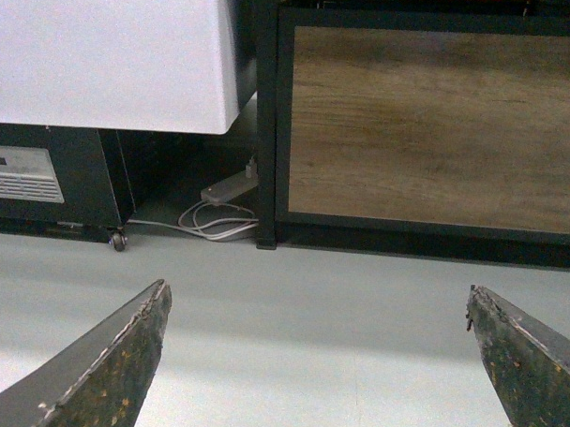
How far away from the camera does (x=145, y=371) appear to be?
0.086 m

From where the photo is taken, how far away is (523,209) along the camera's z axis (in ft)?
2.751

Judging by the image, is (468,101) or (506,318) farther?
(468,101)

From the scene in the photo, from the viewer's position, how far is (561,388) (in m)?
0.070

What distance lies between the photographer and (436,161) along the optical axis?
2.652 ft

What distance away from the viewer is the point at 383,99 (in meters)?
0.755

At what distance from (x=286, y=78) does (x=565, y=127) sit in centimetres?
56.8

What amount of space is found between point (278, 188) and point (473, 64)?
1.551ft

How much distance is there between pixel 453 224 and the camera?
881mm

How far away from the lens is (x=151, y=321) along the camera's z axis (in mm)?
86

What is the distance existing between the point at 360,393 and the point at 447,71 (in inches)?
24.35

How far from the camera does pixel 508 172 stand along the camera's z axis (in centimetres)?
80.1

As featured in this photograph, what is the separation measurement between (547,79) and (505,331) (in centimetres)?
80.9

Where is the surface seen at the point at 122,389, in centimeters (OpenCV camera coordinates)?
(-3.3, 3.6, 7.6)

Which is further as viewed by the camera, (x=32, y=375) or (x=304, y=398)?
(x=304, y=398)

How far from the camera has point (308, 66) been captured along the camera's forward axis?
0.740 meters

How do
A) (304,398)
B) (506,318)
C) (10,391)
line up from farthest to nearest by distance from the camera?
(304,398), (506,318), (10,391)

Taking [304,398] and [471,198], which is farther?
[471,198]

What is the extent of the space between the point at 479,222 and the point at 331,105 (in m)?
0.445

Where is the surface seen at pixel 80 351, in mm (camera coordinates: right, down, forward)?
(-39, 26, 70)

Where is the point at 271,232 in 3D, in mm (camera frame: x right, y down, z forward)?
(-35, 49, 961)

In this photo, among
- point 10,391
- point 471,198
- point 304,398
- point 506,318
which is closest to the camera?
point 10,391

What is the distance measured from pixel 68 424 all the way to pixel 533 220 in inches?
39.18
